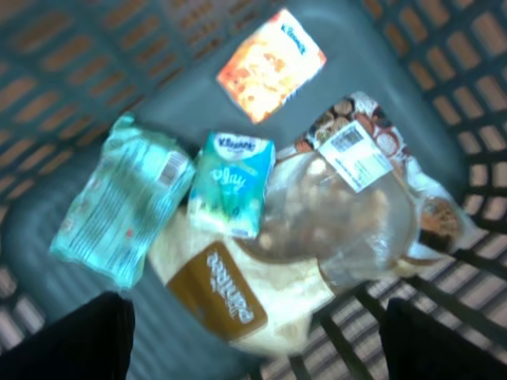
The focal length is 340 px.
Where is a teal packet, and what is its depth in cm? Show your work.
Pixel: (121, 209)
Endpoints: (92, 268), (162, 134)
Apparent size = sqrt((162 - 92)^2 + (268 - 134)^2) = 151 px
True size ≈ 11.5 cm
Depth = focal length * true size / apparent size = 340 * 11.5 / 151 = 25.9 cm
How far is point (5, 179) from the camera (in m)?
0.235
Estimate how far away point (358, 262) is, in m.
0.248
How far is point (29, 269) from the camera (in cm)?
28.3
